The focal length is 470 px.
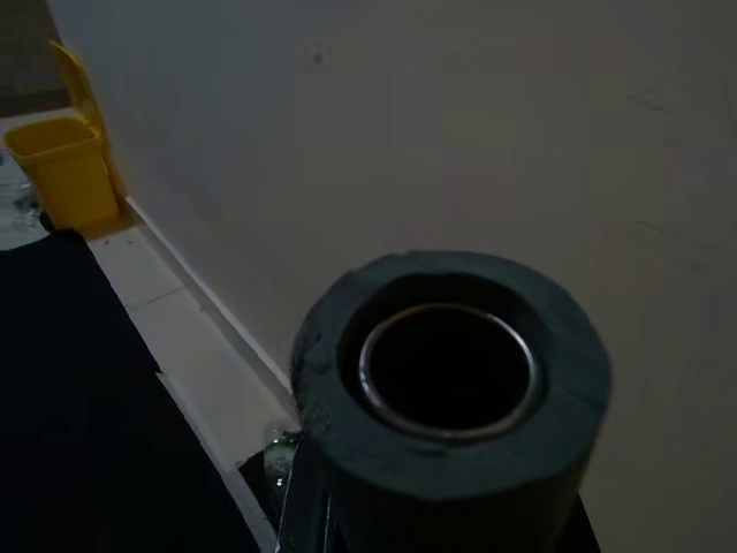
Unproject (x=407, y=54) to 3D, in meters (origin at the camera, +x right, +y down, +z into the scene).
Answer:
(0.031, -0.172, 0.370)

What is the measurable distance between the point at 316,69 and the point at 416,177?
0.156m

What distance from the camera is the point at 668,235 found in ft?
0.911

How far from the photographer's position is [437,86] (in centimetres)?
36.1

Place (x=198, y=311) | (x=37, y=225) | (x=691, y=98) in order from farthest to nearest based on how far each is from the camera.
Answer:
(x=37, y=225)
(x=198, y=311)
(x=691, y=98)

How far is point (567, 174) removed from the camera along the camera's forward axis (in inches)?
12.20

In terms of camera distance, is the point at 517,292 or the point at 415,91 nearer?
the point at 517,292

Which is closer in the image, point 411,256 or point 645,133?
point 411,256

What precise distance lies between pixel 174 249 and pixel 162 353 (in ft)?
0.864

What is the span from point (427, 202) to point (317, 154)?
6.41 inches

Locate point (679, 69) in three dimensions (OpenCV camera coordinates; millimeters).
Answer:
(161, -104, 242)

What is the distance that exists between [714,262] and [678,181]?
0.165 feet

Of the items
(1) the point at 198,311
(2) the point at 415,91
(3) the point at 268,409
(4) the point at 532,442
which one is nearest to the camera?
(4) the point at 532,442

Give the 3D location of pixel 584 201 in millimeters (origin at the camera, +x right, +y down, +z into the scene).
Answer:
(142, -47, 308)

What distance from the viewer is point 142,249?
1.273 metres

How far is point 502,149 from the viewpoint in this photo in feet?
1.112

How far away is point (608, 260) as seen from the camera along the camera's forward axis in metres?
0.312

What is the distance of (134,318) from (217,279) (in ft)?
0.858

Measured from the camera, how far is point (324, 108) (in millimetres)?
477

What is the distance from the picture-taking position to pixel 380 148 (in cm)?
43.5

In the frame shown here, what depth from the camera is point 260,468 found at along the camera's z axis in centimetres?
84.2

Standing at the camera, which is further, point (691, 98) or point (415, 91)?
point (415, 91)

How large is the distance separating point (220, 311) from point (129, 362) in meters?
0.214
